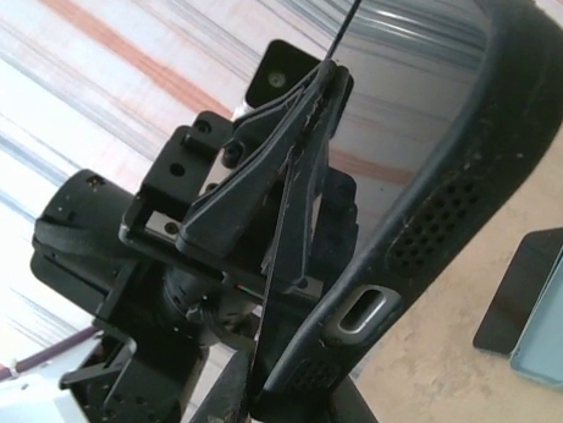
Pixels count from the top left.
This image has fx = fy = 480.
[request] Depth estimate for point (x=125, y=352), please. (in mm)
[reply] Depth: 285 millimetres.
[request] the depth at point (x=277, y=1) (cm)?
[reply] Close to 79.1 centimetres.
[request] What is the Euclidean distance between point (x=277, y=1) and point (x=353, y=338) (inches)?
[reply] 31.8 inches
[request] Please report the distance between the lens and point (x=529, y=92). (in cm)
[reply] That's 4.9 centimetres.
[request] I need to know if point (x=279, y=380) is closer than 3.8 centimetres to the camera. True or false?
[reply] False.
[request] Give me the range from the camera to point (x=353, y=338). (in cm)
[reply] Roughly 7.0 centimetres.
